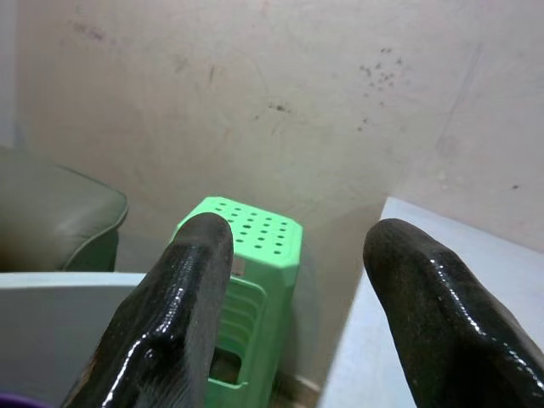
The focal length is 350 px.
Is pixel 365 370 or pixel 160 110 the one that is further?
pixel 160 110

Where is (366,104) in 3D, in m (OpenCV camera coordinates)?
(0.226, -0.245, 0.850)

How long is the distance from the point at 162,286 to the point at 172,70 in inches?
40.21

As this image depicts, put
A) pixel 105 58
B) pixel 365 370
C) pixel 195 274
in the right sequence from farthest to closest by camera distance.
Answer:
pixel 105 58 > pixel 365 370 > pixel 195 274

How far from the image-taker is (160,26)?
95.1cm

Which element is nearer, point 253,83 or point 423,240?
point 423,240

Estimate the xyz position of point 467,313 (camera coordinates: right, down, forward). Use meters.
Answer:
(0.034, 0.019, 0.061)

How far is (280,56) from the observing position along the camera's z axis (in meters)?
0.876

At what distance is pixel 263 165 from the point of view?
0.942 meters

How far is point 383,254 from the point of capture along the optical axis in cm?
9.2

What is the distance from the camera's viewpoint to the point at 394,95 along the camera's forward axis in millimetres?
837

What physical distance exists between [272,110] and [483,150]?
53.5cm

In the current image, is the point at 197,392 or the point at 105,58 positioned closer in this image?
the point at 197,392

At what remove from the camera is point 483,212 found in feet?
2.835

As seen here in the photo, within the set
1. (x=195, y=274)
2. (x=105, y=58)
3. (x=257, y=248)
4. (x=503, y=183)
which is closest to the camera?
(x=195, y=274)

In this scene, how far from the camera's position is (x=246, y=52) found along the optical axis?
896mm

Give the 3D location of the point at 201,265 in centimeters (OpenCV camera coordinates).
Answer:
(-1.5, 1.3, 7.0)

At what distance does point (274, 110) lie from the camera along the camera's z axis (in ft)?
2.971

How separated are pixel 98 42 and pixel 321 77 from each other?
27.34 inches

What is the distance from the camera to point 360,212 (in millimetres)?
896

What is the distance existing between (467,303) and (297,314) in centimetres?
98.7

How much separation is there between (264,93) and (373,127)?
0.294m

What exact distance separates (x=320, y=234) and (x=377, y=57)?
467 mm
